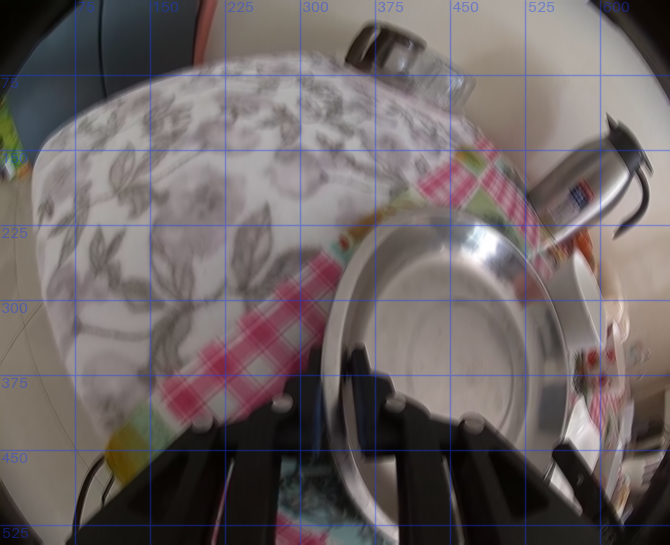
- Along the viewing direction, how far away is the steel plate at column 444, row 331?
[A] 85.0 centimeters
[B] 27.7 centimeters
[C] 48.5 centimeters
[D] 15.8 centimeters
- [D]
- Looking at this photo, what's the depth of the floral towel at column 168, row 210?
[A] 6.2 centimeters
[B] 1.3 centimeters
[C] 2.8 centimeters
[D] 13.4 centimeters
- [D]
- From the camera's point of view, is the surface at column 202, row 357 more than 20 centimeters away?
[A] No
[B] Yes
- [A]
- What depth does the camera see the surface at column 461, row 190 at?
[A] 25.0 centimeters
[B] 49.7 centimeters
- [A]
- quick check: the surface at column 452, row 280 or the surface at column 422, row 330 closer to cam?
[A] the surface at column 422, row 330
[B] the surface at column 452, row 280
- [A]
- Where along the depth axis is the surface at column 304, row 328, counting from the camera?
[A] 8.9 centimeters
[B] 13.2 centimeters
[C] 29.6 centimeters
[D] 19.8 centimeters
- [B]
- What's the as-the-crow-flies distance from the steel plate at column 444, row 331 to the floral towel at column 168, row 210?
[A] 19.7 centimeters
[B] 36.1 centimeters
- [A]
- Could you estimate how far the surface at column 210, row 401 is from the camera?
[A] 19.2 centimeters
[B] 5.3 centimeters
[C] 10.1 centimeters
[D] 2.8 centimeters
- [C]
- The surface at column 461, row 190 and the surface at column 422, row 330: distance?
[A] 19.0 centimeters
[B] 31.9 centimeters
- [A]
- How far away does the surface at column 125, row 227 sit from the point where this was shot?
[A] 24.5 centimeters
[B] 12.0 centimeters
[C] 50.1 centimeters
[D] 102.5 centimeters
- [B]
